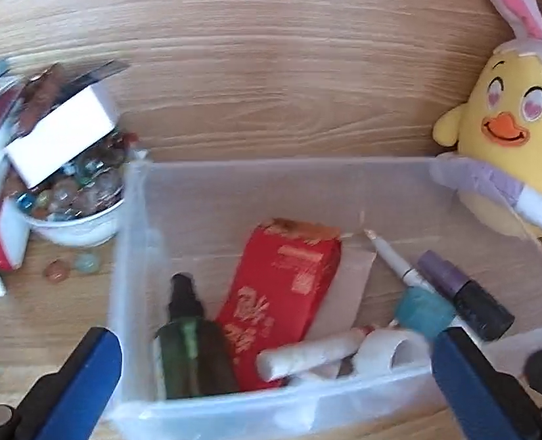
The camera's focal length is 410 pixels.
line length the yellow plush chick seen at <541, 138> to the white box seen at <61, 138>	0.350 metres
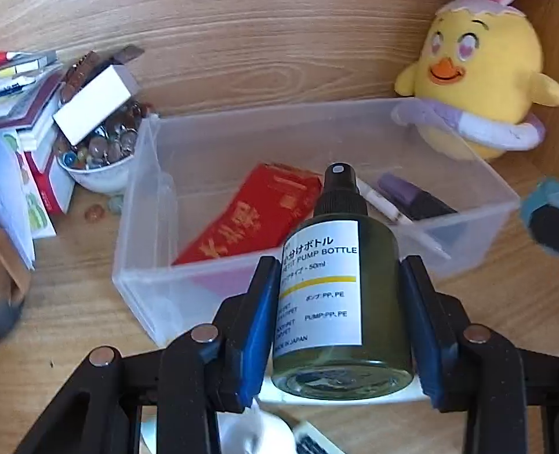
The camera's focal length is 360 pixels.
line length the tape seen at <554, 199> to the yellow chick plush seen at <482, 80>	0.197 metres
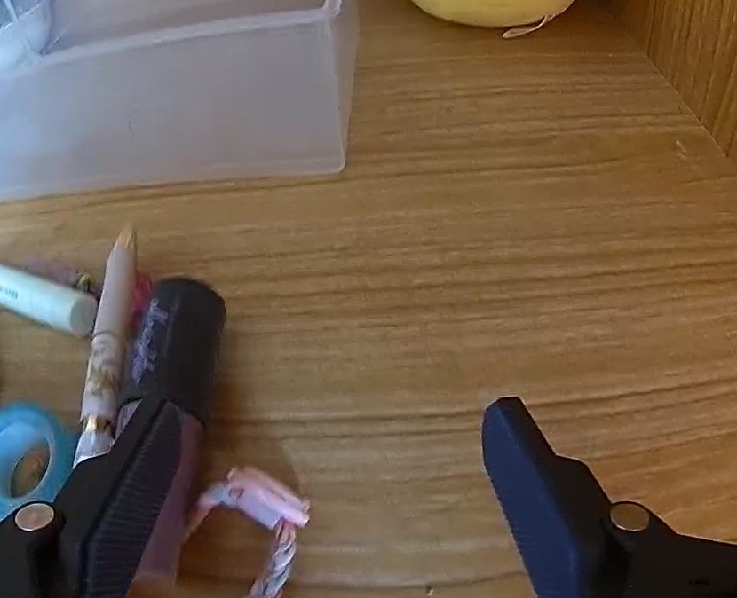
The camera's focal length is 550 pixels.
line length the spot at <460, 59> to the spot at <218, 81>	0.151 metres
